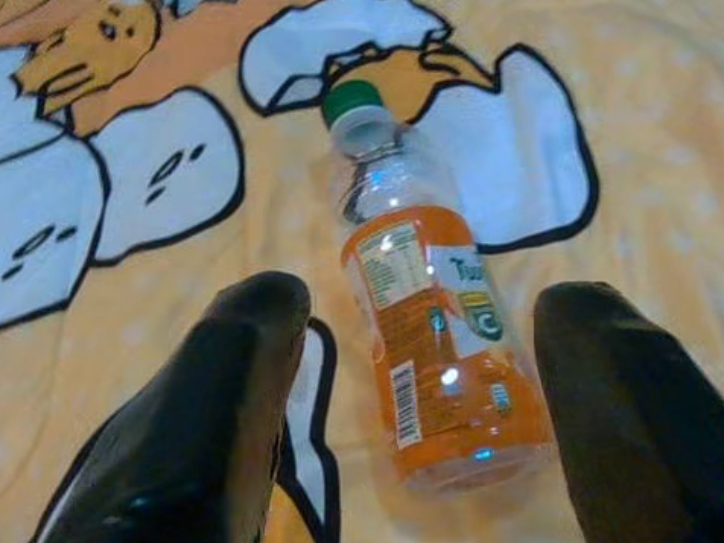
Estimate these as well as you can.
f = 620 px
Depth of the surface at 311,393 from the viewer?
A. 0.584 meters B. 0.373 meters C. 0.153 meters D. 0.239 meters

D

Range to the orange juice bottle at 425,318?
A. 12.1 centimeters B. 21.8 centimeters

B

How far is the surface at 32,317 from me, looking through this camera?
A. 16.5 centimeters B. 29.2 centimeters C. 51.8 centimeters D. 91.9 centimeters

B

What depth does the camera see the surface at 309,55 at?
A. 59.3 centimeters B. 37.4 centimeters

B

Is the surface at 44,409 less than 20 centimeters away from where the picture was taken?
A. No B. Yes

A

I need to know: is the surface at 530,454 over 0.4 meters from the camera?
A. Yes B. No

B

